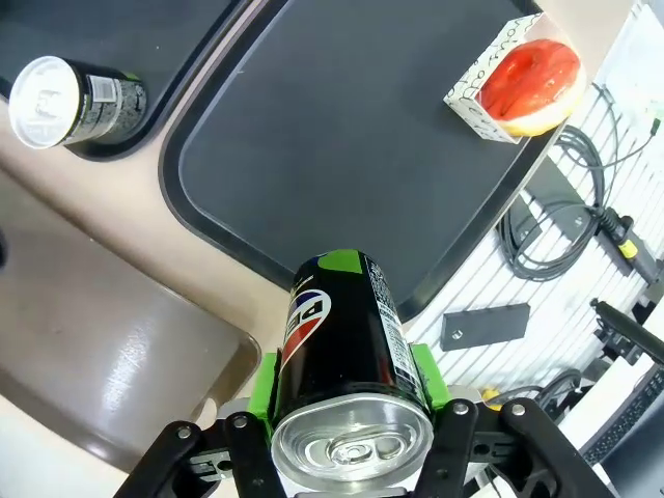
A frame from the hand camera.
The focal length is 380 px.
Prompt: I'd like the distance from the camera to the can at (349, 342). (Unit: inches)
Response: 4.6 in

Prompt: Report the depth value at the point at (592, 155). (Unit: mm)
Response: 476 mm

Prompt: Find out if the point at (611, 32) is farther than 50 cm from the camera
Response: No

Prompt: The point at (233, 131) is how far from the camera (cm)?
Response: 27.3 cm

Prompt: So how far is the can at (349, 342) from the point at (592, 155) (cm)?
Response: 57.0 cm

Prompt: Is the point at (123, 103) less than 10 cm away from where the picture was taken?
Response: No

